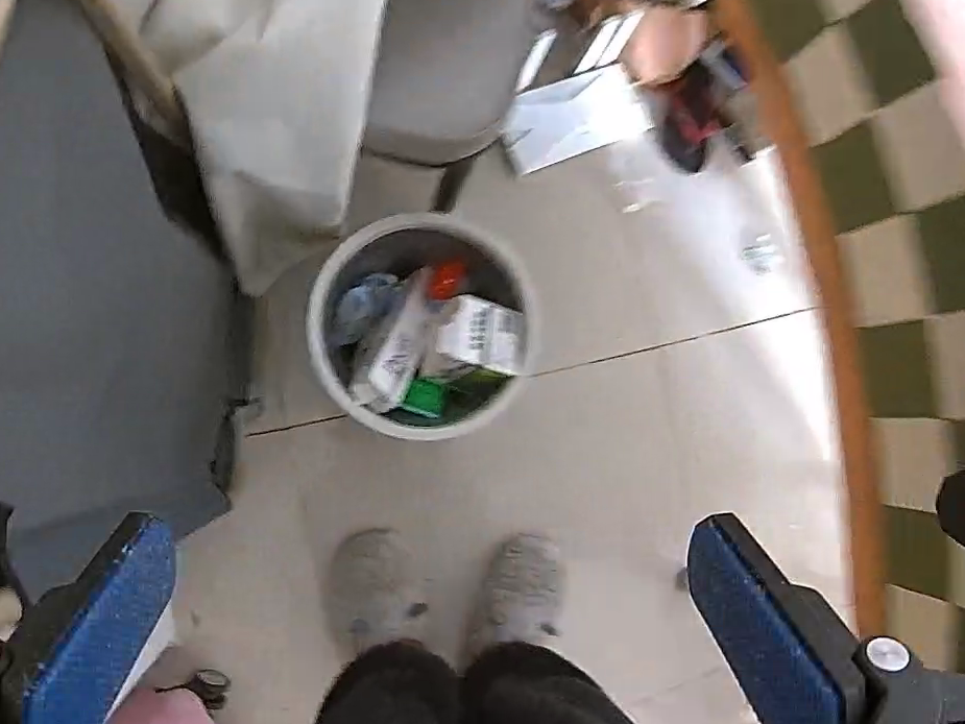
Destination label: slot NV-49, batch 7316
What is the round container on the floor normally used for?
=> Holding trash
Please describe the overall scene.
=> The view looks down at a pale tiled floor, with someone's light-coloured clogs at the bottom and a round bin holding boxes and other packaging in front of them. A grey fabric surface is on the left, and a green and cream checked surface with an orange-brown edge is on the right. Blue-padded gripper fingers show at the lower corners.
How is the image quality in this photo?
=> The picture is somewhat blurry, with bright glare on the floor at the right.
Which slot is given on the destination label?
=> NV-49
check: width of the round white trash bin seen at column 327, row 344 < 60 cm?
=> yes
